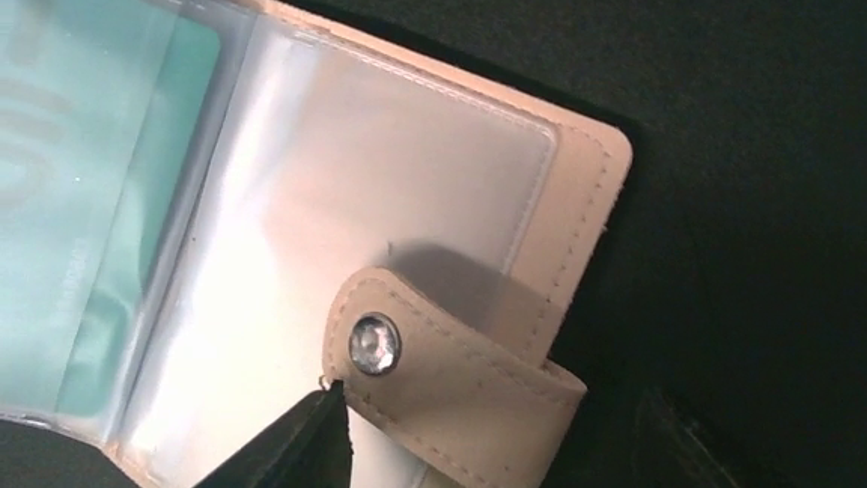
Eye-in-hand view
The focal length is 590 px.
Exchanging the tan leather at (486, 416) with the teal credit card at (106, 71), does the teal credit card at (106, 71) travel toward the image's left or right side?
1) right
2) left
1) right
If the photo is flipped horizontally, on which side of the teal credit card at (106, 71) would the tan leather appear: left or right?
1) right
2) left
2) left
